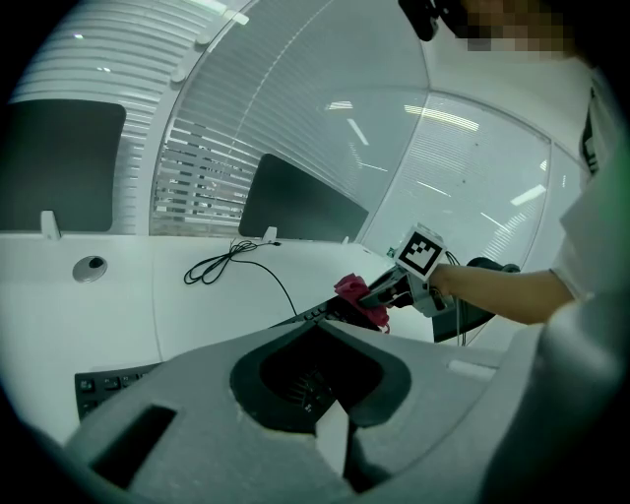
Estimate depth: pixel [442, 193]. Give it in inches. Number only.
33.3
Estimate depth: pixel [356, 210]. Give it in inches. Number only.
32.1
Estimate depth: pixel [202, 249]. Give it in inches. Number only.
11.5
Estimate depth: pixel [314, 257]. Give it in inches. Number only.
21.1
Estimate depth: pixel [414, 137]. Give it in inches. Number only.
36.1
